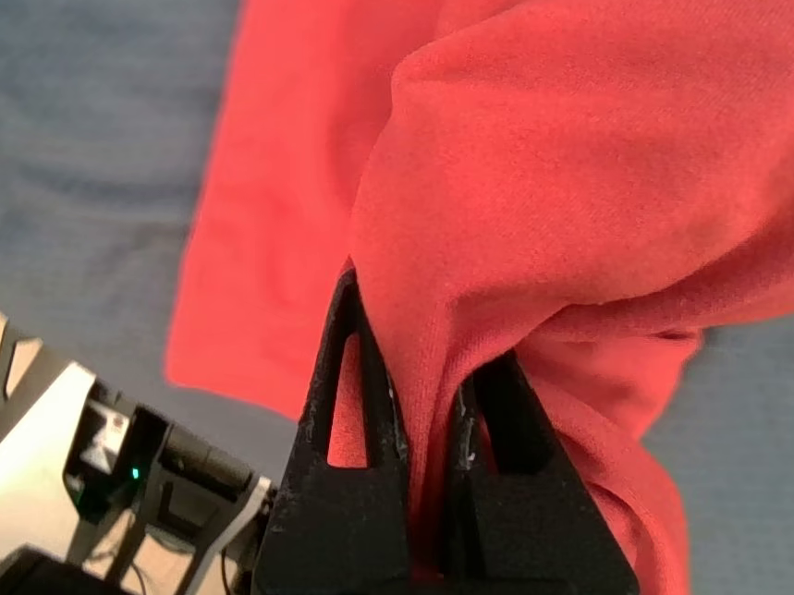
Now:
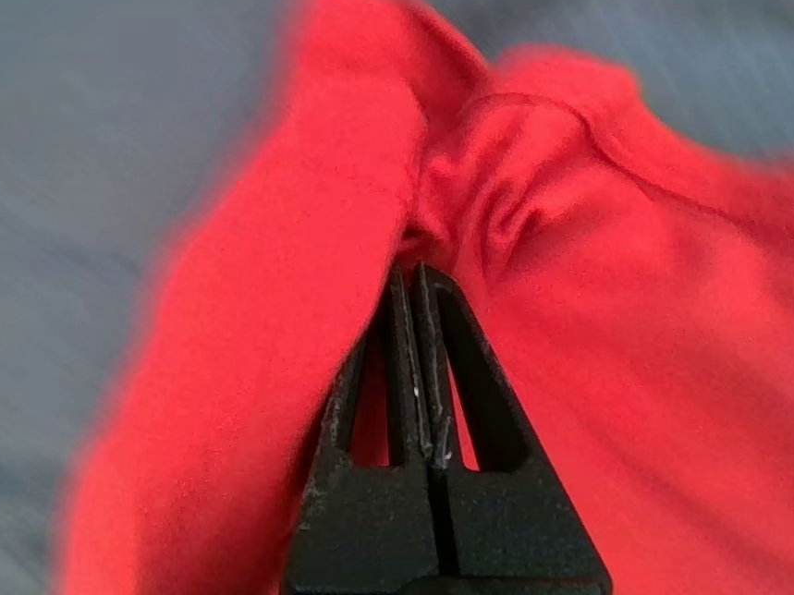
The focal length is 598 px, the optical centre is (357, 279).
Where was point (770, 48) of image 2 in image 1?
out of view
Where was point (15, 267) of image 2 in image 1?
out of view
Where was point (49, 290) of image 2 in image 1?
out of view
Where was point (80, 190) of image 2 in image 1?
out of view
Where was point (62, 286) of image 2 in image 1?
out of view
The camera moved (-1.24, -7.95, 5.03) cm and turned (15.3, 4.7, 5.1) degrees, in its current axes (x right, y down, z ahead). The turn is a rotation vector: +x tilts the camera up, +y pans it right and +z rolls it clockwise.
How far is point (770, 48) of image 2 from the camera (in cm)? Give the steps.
In image 1: out of view, so can't triangulate
Depth by eye ≈ 12.2 cm
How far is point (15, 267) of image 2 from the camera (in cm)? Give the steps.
In image 1: out of view, so can't triangulate
Depth by eye ≈ 14.9 cm
